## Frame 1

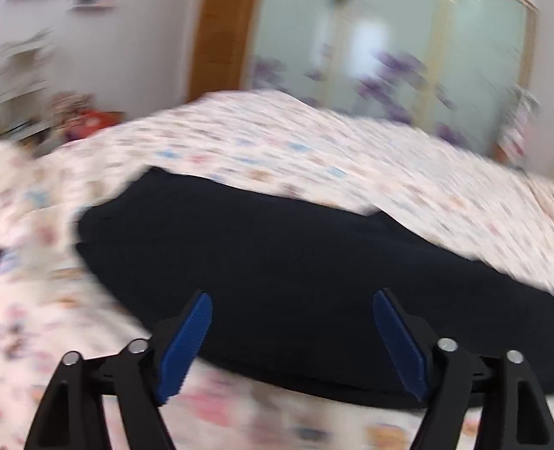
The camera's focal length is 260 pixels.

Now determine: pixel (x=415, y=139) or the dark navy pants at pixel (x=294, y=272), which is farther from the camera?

pixel (x=415, y=139)

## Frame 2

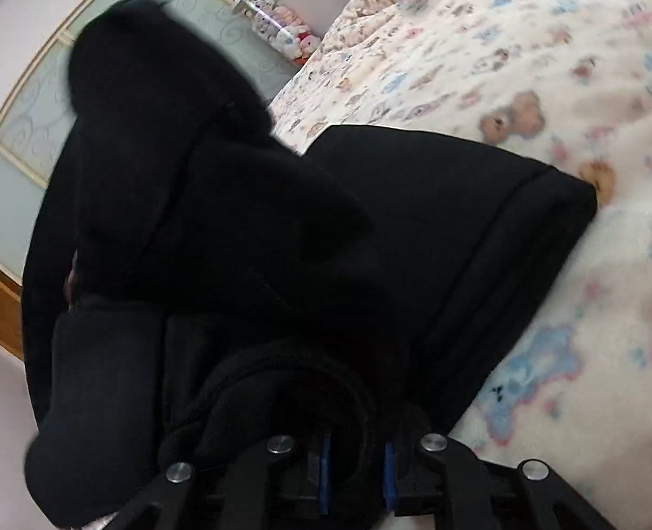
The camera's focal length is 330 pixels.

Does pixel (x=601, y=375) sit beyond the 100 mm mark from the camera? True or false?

False.

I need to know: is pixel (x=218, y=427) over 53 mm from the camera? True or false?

True.

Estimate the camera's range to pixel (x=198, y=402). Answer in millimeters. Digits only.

76

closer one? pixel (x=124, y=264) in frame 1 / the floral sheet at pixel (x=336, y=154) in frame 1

pixel (x=124, y=264) in frame 1

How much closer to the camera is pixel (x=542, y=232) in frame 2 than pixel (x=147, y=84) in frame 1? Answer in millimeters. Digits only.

2144

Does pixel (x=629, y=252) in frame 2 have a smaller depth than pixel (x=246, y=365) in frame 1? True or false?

True.

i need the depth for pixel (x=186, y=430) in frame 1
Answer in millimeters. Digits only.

111

